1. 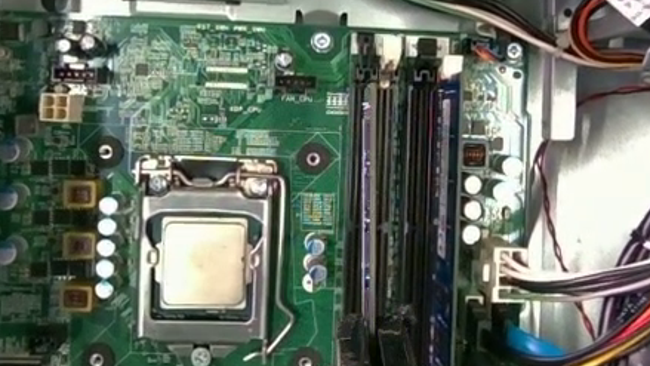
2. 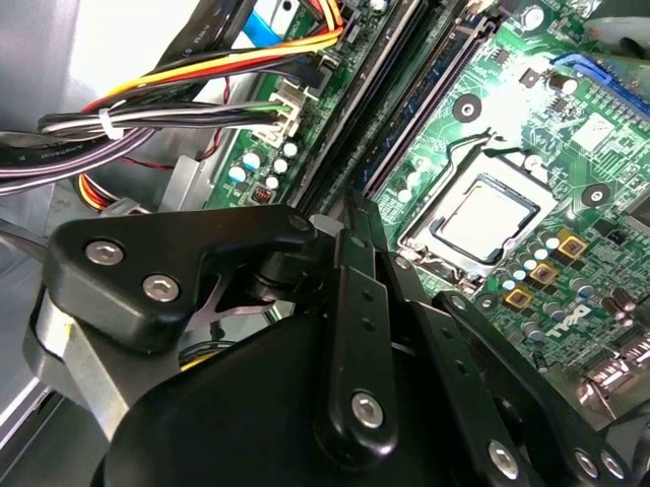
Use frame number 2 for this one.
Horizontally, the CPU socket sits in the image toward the right.
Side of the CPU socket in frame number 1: left.
